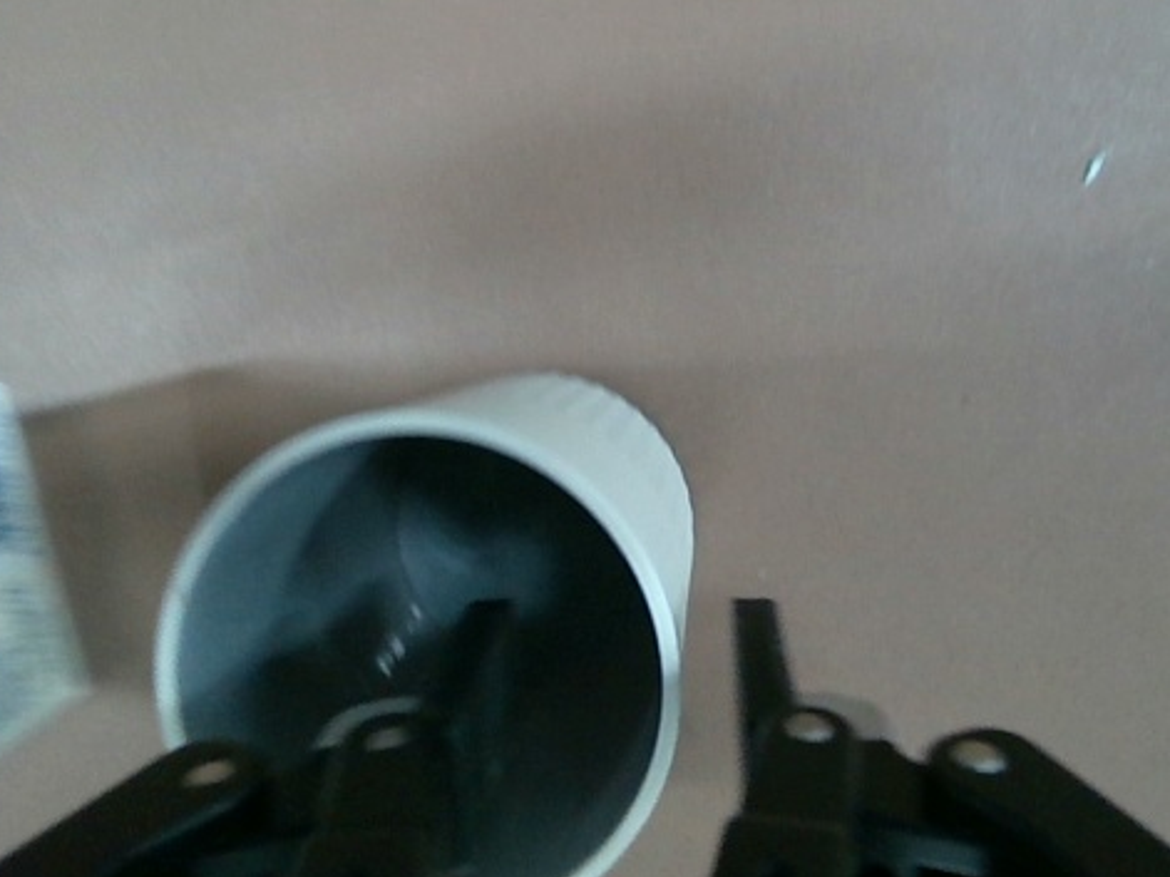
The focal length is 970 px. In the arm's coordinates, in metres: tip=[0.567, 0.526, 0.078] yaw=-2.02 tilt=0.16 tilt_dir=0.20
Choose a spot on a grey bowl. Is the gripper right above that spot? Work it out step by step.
Grey bowl: pixel (589, 614)
Where the gripper would land: (670, 535)
Gap right in the image ≈ -0.018 m
Gap up in the image ≈ -0.014 m
Image right, in the arm's axes = (cos(yaw), sin(yaw)) = (cos(-2.02), sin(-2.02)) = (-0.434, -0.901)
Image up, in the arm's axes = (-sin(yaw), cos(yaw)) = (0.901, -0.434)
Move = gap right · image right + gap up · image up = -0.018 · (-0.434, -0.901) + (-0.014) · (0.901, -0.434) = (-0.005, 0.022) m
Goal = tip + move = (0.567, 0.526) + (-0.005, 0.022) = (0.562, 0.548) m
Length of the move = √((-0.005)² + 0.022²) = 0.023 m
Lined up (within 0.02 m)? 0.023 ≥ 0.02, so no
